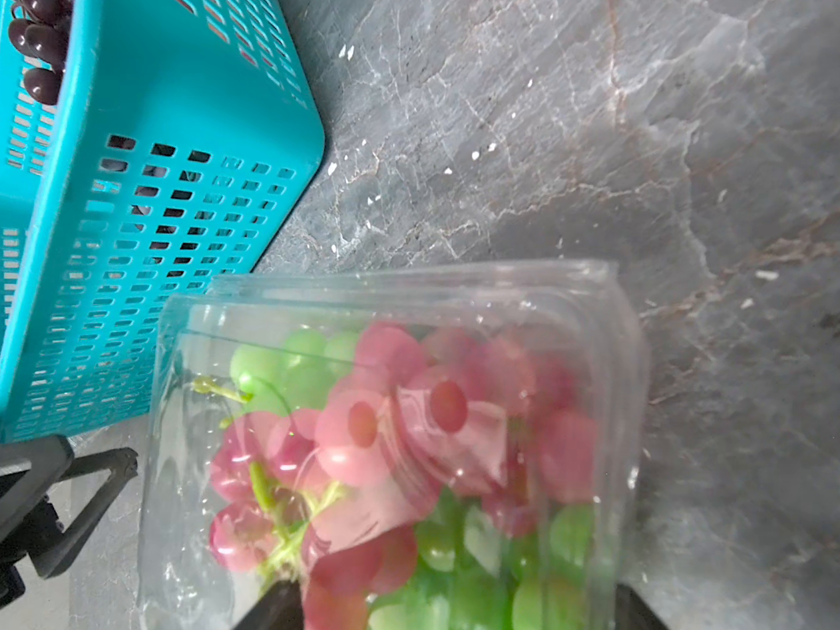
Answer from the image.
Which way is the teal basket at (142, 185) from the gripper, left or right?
Left.

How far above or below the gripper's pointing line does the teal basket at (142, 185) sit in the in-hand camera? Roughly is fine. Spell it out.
Up: sixty-three millimetres.

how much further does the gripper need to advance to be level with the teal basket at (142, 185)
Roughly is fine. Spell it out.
One hundred twenty-two millimetres.

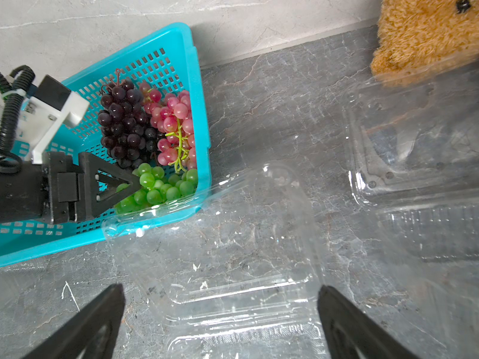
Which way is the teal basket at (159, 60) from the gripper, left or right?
Left.

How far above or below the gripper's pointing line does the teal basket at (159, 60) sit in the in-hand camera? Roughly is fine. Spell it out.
Up: one hundred three millimetres.

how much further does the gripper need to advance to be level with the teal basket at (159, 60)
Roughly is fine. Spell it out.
Two hundred ninety-two millimetres.

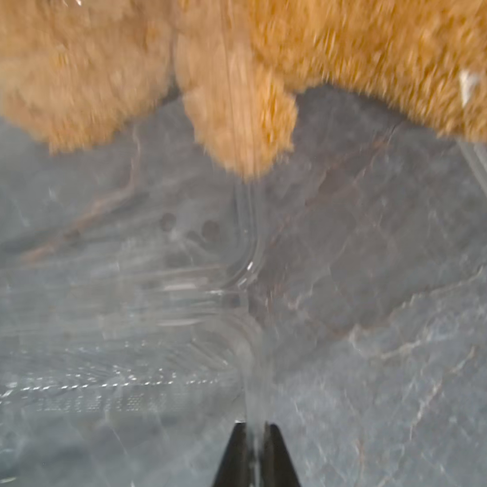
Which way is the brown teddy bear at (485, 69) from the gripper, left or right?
Right.

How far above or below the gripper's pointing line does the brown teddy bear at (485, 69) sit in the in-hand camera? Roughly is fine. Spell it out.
Up: one hundred one millimetres.

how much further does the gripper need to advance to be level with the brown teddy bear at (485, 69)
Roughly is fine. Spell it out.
Eighty-nine millimetres.

